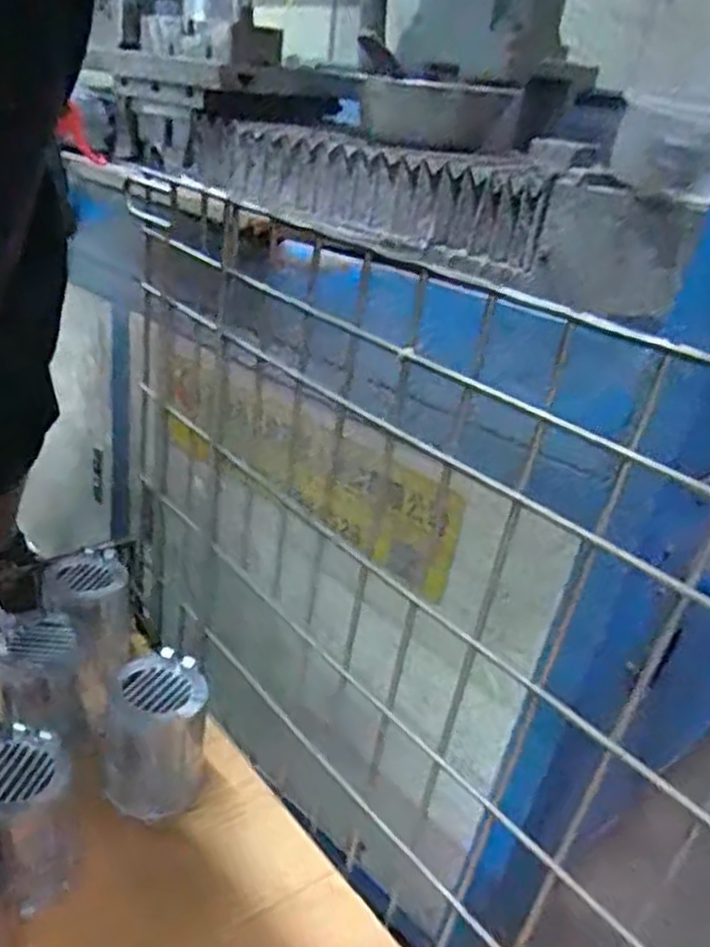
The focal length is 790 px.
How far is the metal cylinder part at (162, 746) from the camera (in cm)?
70.0
